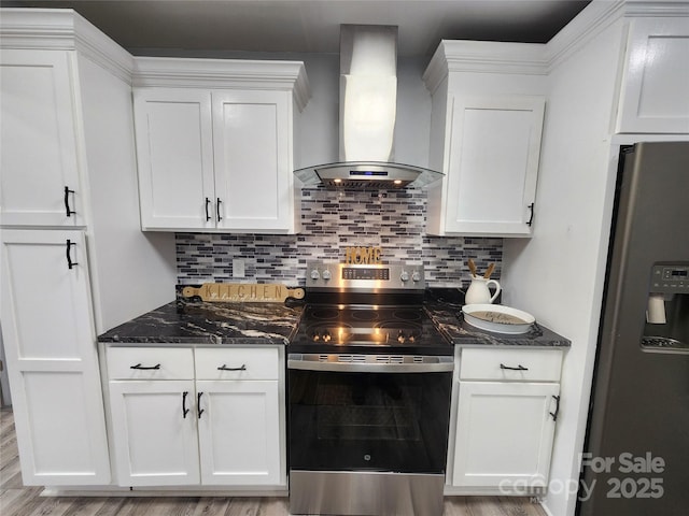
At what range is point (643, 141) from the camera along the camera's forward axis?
1115mm

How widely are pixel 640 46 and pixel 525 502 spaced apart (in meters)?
2.08

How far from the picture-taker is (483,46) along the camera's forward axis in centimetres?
146

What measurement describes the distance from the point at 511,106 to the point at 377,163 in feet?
2.54

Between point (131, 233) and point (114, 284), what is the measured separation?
0.29m

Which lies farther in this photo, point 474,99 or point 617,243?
point 474,99

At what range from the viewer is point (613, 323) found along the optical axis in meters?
1.14

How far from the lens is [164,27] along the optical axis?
1.60 meters

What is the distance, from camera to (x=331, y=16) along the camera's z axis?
148cm

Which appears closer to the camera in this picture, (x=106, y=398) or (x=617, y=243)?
(x=617, y=243)

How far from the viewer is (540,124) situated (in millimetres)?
1528

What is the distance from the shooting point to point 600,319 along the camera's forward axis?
3.94 feet

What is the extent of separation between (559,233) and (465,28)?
117 cm

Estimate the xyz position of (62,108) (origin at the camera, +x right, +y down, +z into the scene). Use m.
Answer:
(-1.16, -0.62, 1.22)

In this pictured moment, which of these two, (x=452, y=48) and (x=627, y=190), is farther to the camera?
(x=452, y=48)

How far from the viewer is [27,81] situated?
3.93ft

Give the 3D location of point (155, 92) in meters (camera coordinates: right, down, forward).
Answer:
(-0.97, -0.85, 1.52)

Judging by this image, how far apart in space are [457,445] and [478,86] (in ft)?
5.88

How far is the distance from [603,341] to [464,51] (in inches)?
57.2

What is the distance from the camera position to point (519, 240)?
1772 millimetres

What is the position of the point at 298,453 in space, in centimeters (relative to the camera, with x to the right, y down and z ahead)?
(-22, 93, 140)
